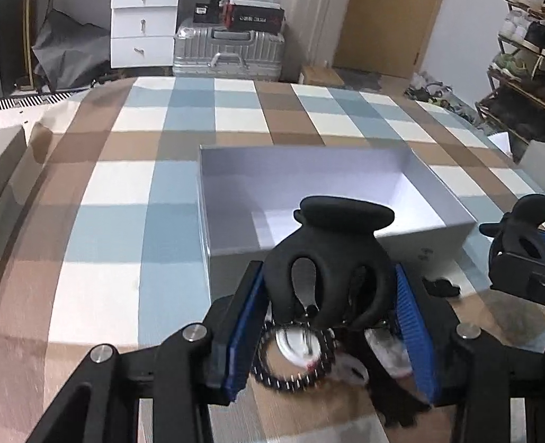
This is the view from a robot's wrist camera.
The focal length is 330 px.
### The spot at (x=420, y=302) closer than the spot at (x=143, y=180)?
yes

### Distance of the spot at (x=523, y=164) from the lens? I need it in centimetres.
43.4 centimetres

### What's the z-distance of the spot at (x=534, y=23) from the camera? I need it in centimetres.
90.6 centimetres

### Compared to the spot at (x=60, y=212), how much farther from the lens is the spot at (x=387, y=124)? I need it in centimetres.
21.8 centimetres

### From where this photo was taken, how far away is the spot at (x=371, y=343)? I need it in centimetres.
19.3 centimetres

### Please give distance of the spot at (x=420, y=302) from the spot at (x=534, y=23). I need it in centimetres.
165.8 centimetres

